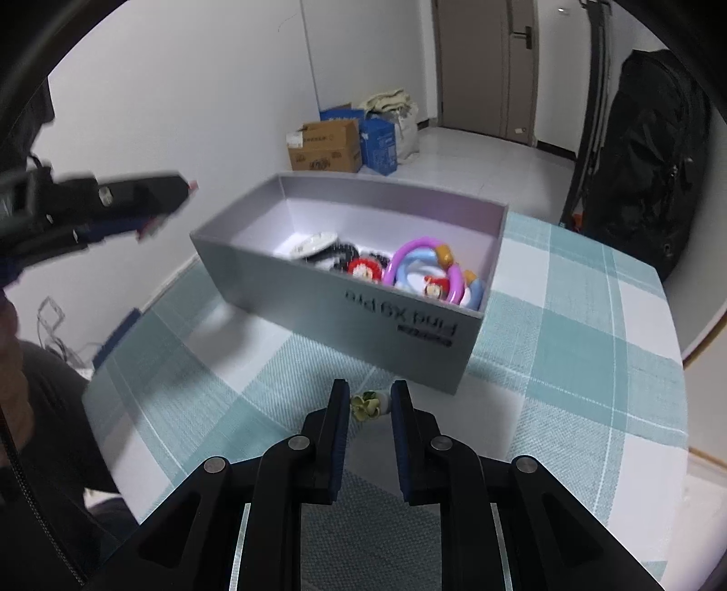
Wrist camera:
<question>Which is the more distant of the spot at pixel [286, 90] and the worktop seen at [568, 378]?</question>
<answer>the spot at pixel [286, 90]</answer>
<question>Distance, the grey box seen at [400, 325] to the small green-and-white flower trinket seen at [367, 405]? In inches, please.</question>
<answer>about 1.4 inches</answer>
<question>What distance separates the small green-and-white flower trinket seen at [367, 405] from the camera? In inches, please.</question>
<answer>about 4.5 inches</answer>
